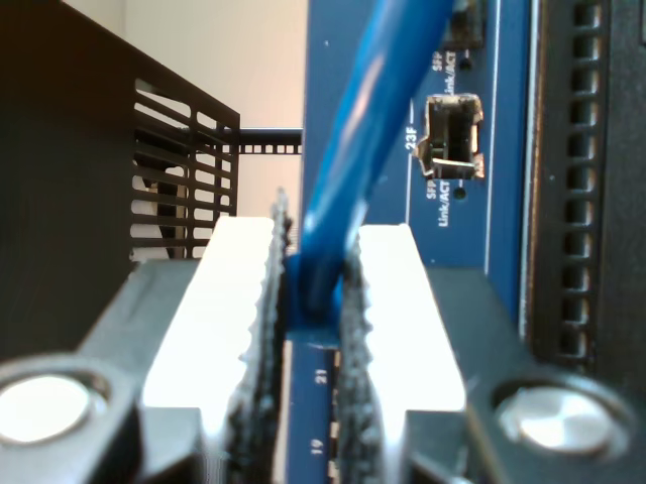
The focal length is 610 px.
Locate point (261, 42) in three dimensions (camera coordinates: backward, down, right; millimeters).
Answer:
(-2009, -642, -223)

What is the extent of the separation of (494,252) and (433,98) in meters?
0.03

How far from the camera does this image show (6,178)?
0.27m

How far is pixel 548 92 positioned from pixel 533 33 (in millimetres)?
15

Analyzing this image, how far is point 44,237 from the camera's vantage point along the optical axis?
0.958 feet

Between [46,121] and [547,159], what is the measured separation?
249 millimetres

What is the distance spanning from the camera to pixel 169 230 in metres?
0.43

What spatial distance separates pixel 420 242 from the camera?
122mm

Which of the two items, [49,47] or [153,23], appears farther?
[153,23]

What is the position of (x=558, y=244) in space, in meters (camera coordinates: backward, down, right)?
(-0.107, 0.001, 0.039)

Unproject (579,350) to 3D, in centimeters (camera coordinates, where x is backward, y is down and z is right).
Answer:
(-10.6, 1.9, 4.3)

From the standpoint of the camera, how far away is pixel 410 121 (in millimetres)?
123

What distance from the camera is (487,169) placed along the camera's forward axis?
0.12 metres

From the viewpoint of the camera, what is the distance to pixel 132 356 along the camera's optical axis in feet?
0.23

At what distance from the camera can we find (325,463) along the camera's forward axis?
4.87 inches

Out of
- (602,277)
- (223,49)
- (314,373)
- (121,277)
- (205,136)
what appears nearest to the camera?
(602,277)

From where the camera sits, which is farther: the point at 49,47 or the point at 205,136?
the point at 205,136

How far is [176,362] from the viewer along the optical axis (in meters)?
0.07

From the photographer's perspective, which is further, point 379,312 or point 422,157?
point 422,157

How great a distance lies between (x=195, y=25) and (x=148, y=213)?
1910mm

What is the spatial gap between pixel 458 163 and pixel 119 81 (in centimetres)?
27.8

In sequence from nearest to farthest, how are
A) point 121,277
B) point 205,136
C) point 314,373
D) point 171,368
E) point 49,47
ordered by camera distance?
point 171,368
point 314,373
point 49,47
point 121,277
point 205,136

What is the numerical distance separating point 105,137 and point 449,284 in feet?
0.95
